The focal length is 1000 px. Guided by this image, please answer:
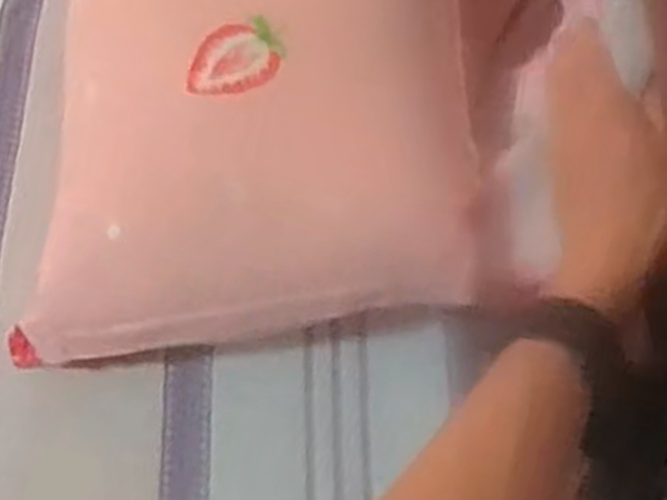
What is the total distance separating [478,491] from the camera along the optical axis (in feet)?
1.17

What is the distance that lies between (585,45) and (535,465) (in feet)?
0.82

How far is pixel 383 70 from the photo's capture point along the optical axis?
84.3 cm

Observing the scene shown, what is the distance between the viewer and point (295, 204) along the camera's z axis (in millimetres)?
819

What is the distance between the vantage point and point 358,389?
0.89m

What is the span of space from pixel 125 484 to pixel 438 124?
1.338ft

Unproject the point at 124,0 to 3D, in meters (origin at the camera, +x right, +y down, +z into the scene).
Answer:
(-0.183, -0.220, 0.883)

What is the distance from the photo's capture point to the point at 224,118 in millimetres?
827

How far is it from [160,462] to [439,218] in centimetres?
32.4

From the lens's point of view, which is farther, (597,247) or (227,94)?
(227,94)

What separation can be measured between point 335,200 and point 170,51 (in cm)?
19.0

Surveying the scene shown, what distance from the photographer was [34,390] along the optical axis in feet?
3.00

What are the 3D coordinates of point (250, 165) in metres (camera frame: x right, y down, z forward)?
(-0.066, -0.069, 0.822)

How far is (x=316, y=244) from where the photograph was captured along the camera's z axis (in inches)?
32.23

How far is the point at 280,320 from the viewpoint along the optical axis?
822mm

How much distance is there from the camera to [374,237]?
0.82 meters

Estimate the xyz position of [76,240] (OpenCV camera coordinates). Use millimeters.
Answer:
(-211, -10, 862)

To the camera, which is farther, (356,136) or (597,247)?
(356,136)

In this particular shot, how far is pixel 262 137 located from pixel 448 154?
15.5cm

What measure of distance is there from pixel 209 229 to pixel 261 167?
6.5cm
